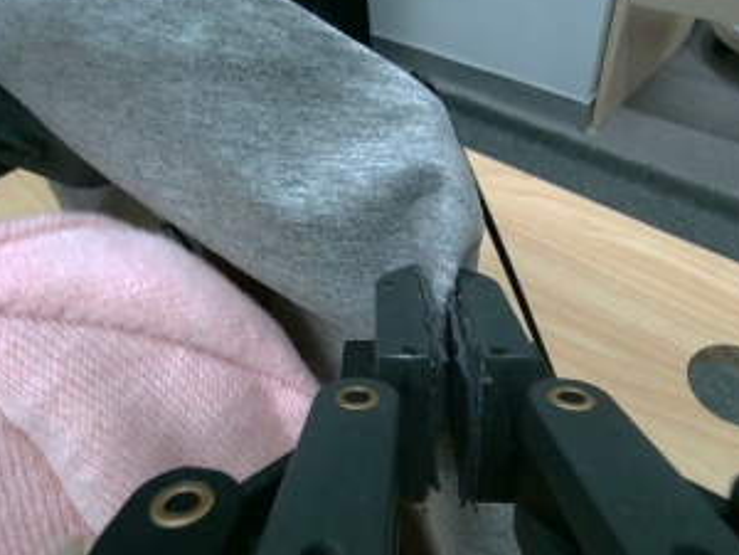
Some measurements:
The camera sees the pink cloth near (25, 363) at a depth of 9.7 centimetres.
Measured from the camera, pixel (528, 215) is 37.2 centimetres away.
Seen from the camera, pixel (668, 390) lies at a depth of 27.4 centimetres.
